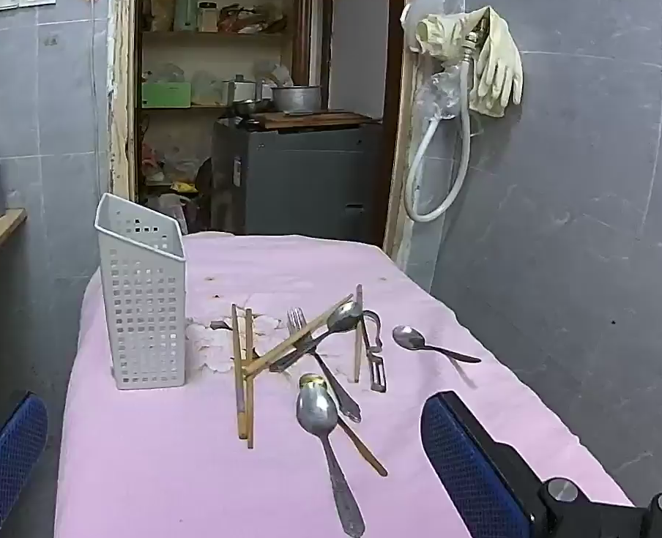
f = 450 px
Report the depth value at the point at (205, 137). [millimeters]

Estimated at 2139 millimeters.

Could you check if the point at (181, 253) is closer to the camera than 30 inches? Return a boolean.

True

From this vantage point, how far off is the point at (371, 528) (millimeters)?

Roughly 295 millimeters.

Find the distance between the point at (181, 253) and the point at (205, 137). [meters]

1.911 meters or so.

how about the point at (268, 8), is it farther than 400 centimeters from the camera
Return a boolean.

False

